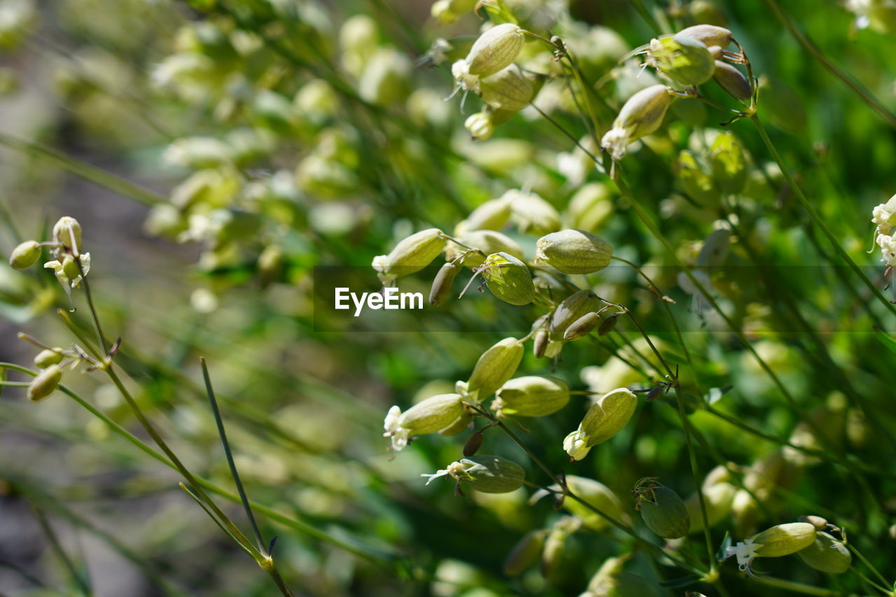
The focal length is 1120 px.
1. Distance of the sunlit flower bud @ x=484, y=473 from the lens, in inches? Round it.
Depth: 9in.
